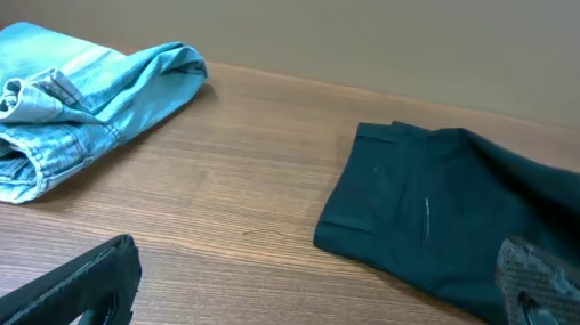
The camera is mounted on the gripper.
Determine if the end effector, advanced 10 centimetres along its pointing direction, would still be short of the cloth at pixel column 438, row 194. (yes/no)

yes

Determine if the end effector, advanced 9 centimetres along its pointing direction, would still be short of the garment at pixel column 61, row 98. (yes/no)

yes

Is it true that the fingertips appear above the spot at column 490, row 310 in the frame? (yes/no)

yes

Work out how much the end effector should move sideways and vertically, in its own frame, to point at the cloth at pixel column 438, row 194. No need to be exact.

right by 13 centimetres; down by 18 centimetres

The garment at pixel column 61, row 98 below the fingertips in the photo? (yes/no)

no

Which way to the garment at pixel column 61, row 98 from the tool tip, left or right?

left

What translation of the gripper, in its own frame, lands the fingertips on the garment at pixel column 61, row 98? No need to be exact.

left by 22 centimetres; down by 5 centimetres; forward by 22 centimetres

